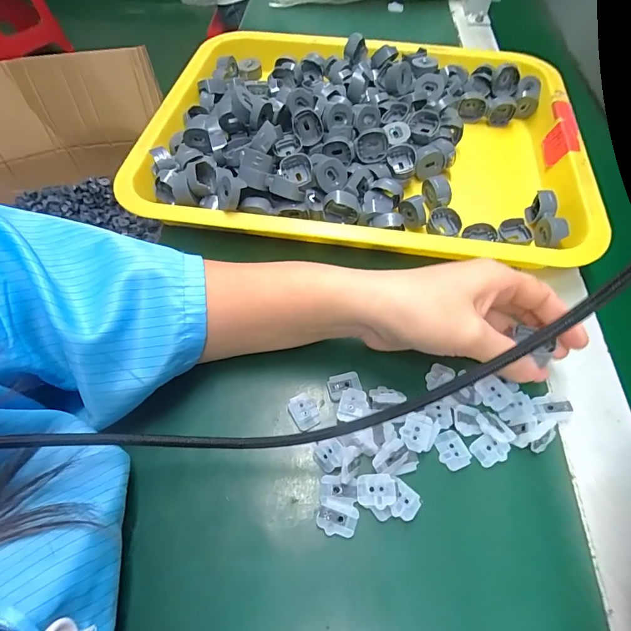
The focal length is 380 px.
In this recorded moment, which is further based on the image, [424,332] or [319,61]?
[319,61]

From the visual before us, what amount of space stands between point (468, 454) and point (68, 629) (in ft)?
0.675

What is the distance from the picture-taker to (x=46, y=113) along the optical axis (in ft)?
3.224

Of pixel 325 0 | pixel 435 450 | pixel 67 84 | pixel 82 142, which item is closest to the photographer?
pixel 435 450

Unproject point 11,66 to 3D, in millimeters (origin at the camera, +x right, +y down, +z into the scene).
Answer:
(-716, -587, 898)

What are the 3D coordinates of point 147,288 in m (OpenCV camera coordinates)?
(-0.095, -0.015, 0.215)

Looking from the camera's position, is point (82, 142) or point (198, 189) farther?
point (82, 142)

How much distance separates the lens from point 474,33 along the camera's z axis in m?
0.530

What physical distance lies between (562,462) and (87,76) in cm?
120.2

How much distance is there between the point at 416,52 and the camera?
41.1 cm

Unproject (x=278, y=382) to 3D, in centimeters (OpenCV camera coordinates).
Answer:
(-2.6, 4.7, 26.8)

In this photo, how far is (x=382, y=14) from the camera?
1.822 ft

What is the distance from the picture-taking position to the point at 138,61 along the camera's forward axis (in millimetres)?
883

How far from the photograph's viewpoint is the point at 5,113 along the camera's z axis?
952 millimetres

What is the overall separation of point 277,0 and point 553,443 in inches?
25.82

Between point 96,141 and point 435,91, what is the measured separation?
1.004 m

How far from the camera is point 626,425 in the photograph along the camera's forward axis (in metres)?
0.239

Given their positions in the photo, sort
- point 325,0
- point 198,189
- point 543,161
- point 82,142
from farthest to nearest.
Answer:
point 82,142 > point 325,0 > point 543,161 > point 198,189

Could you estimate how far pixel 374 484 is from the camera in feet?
0.688

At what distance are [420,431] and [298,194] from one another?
194mm

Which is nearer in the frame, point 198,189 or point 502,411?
point 502,411

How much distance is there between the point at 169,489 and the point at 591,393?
272 mm

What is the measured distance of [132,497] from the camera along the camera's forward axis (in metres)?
0.217
